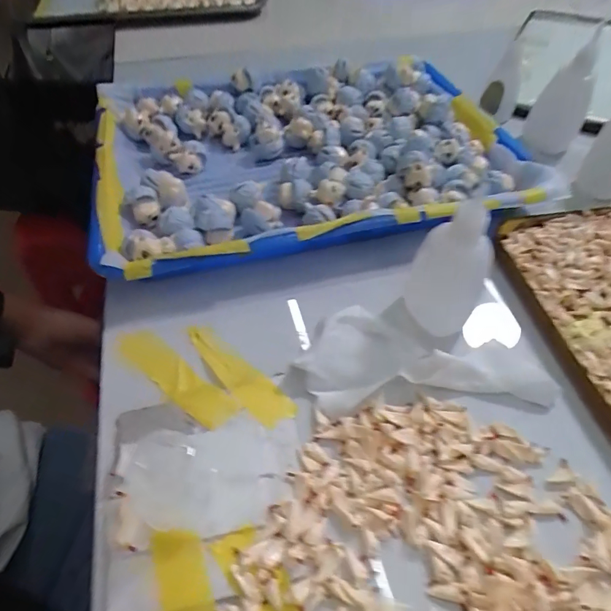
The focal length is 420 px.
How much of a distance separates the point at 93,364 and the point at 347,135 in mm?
372

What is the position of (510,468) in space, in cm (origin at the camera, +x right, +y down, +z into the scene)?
(10.0, 8.0, 20.3)

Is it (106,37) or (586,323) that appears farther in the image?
(106,37)

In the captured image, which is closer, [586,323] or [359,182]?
[586,323]

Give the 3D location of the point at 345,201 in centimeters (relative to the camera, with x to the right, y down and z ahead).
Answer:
(2.9, -7.7, 30.6)

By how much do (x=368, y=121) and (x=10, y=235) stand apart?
67.6 centimetres

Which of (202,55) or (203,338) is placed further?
(202,55)

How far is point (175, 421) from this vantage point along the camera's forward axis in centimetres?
21.6

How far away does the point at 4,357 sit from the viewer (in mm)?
400

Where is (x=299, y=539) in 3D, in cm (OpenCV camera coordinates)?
(-0.3, 10.1, 18.0)

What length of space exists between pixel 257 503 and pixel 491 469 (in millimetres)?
114

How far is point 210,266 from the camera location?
0.285 metres

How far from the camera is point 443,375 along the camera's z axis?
0.226 m

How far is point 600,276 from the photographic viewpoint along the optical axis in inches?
10.72

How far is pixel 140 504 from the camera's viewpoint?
186 mm

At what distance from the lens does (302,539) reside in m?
0.180

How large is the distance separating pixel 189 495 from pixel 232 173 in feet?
0.842

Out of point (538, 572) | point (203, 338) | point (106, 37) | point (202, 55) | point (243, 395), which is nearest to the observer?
point (538, 572)

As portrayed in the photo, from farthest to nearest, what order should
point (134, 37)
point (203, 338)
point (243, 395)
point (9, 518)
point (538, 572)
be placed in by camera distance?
point (134, 37) → point (9, 518) → point (203, 338) → point (243, 395) → point (538, 572)

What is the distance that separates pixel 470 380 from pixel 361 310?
7.2cm

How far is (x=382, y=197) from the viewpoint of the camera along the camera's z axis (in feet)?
0.990

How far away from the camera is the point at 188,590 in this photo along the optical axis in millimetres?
171

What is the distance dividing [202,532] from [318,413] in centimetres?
7.6
